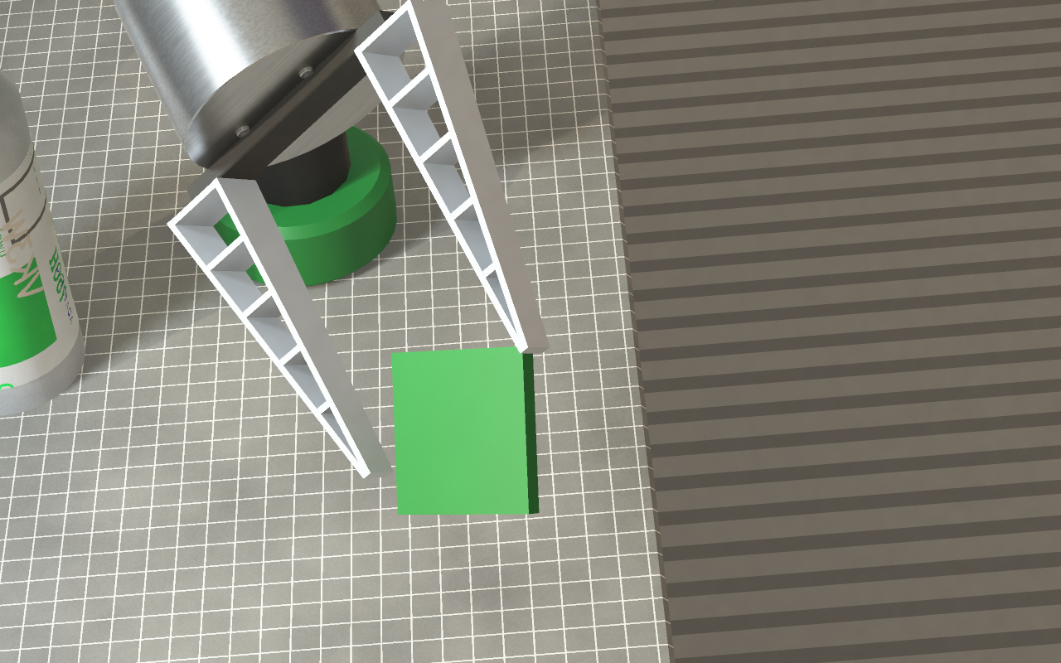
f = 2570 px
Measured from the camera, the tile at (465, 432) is 83 centimeters away.
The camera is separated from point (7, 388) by 107 centimeters.
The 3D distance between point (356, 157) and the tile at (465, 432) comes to 32 centimeters.
